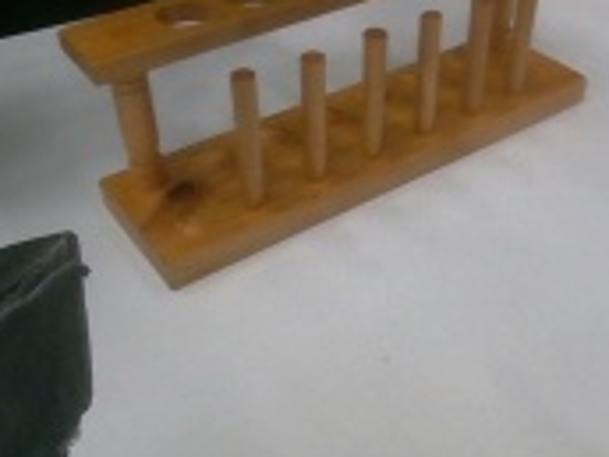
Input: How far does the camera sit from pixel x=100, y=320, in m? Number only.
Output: 0.295
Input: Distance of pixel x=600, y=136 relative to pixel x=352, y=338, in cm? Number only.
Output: 18.1
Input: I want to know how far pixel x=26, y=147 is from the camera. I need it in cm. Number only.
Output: 39.0
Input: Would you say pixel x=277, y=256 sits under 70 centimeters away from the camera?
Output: Yes.
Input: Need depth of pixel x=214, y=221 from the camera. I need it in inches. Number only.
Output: 12.4
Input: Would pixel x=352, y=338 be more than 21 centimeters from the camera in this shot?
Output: Yes.
